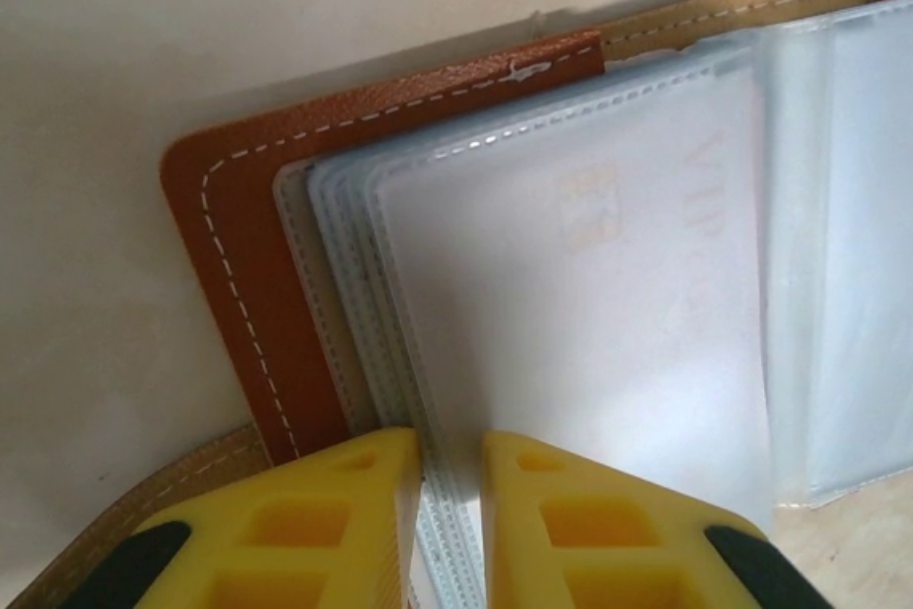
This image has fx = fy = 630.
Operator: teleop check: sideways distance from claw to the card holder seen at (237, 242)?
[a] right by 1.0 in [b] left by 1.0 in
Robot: b
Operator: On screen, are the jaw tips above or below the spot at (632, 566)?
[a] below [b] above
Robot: b
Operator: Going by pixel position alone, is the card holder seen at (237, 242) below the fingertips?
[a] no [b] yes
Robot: a
